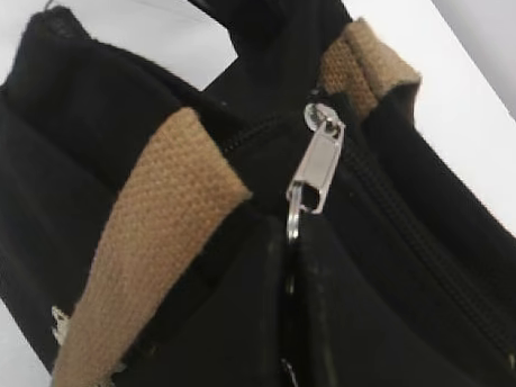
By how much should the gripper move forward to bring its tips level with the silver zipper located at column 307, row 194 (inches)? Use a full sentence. The along-axis distance from the fingertips to the silver zipper located at column 307, row 194 works out to 0.5 in.
